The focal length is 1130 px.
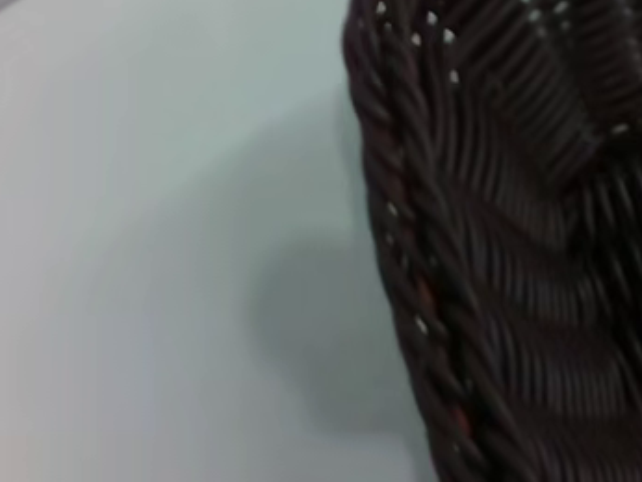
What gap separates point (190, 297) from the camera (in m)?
0.37

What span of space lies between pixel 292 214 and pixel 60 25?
0.10 m

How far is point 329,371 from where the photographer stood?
14.17 inches

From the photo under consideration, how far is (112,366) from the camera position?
36.6cm

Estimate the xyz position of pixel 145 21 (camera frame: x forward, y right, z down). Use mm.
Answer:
(382, -59, -74)

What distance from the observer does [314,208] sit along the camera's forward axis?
368 millimetres

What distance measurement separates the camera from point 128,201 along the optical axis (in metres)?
0.37

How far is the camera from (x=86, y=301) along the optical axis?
1.214 ft

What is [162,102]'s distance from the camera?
0.38 metres

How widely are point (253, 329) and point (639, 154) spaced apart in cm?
13.8

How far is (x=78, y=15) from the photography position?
0.39 metres

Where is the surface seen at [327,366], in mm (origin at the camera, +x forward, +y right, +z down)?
(360, 2, 39)

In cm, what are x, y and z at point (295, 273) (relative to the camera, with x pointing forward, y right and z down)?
(36.6, -0.8, 1.0)

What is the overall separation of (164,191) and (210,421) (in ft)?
0.25

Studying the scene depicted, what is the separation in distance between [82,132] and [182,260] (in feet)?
0.18

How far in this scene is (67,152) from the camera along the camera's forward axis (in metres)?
0.38

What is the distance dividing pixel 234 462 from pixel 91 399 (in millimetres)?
49
